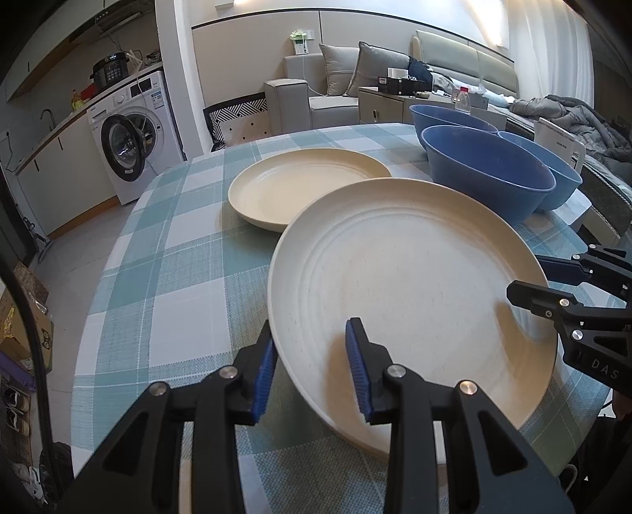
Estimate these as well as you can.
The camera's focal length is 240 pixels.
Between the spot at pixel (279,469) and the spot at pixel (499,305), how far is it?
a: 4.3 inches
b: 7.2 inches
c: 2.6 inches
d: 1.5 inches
b

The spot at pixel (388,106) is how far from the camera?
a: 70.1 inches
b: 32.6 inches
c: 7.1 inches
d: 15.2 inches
b

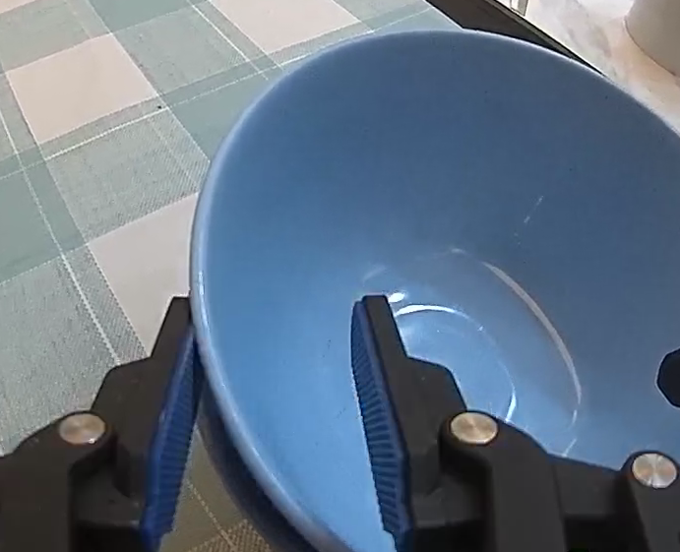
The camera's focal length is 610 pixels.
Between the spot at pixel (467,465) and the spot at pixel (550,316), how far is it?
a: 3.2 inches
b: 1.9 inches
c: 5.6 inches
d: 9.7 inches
c

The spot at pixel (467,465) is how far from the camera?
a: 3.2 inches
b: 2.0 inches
a

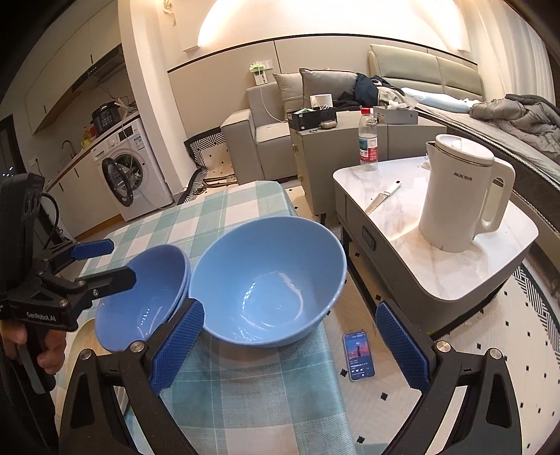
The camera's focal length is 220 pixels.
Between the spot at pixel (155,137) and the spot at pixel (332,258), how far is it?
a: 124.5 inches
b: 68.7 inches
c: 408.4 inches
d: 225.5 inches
b

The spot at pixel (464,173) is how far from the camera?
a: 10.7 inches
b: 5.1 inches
a

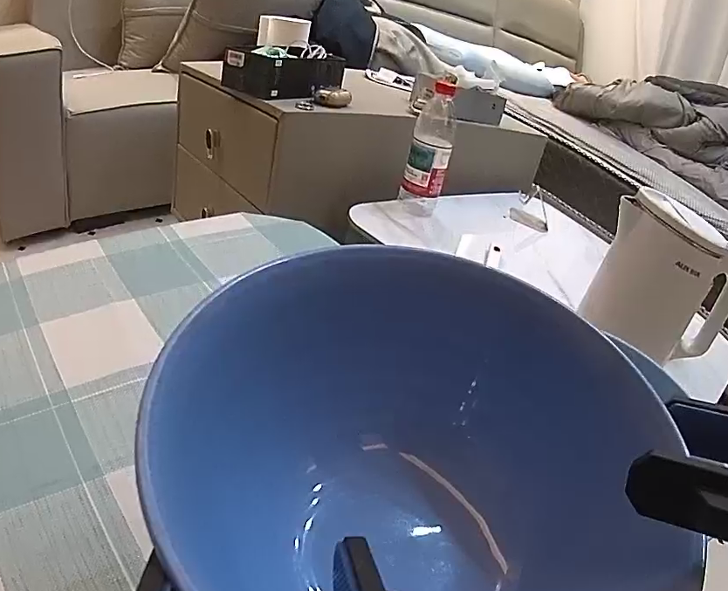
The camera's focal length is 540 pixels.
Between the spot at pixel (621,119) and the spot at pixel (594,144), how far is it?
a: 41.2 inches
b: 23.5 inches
b

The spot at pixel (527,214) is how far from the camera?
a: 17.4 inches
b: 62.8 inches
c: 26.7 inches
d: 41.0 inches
d

